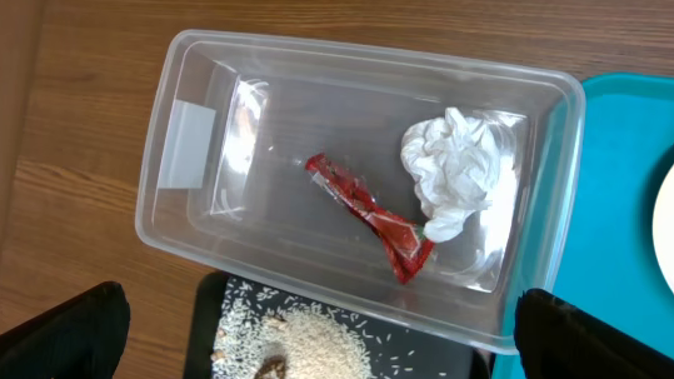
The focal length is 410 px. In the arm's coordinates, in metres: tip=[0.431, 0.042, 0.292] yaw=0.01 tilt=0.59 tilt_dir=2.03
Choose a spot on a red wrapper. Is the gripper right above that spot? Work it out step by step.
Red wrapper: pixel (407, 247)
Where the gripper would land: (407, 222)
Offset right in the picture ≈ 0.000 m
Offset up in the picture ≈ -0.022 m
Picture right, in the arm's axes = (cos(yaw), sin(yaw)) = (cos(0.01), sin(0.01)) = (1.000, 0.010)
Picture up, in the arm's axes = (-sin(yaw), cos(yaw)) = (-0.010, 1.000)
Move = offset right × picture right + offset up × picture up = 0.000 × (1.000, 0.010) + (-0.022) × (-0.010, 1.000) = (0.000, -0.022) m
New position = tip + move = (0.431, 0.042) + (0.000, -0.022) = (0.431, 0.020) m
Distance to move = √(0.000² + (-0.022)²) = 0.022 m
Lined up (within 0.02 m)? 0.022 ≥ 0.02, so no
